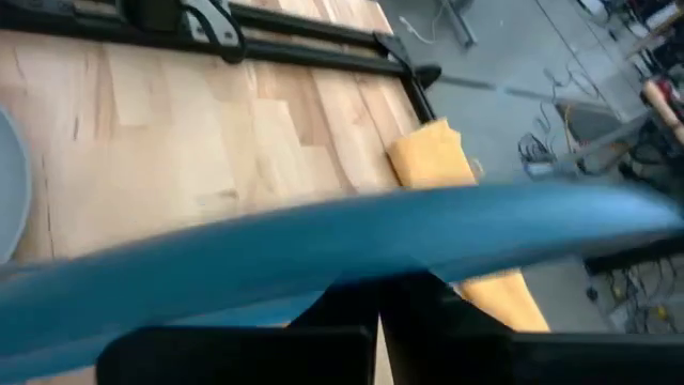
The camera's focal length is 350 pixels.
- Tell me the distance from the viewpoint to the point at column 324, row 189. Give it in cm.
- 38.5cm
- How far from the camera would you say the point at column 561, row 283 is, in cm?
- 198.9cm
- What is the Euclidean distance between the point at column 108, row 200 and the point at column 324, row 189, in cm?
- 20.1cm
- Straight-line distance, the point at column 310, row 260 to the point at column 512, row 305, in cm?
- 41.7cm
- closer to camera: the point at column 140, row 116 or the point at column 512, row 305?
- The point at column 140, row 116
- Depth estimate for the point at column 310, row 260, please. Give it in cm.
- 8.1cm
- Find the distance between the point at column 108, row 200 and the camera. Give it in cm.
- 27.4cm
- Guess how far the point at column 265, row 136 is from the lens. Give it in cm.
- 37.7cm
